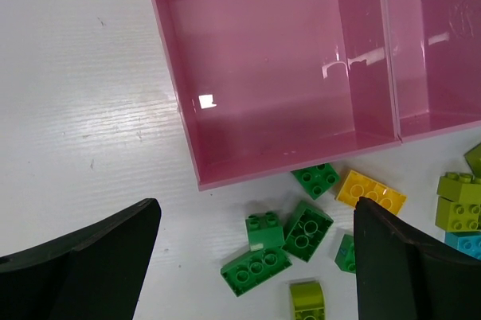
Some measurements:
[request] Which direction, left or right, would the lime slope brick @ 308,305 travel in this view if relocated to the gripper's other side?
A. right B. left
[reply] B
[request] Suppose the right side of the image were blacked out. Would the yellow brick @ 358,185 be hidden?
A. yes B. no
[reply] A
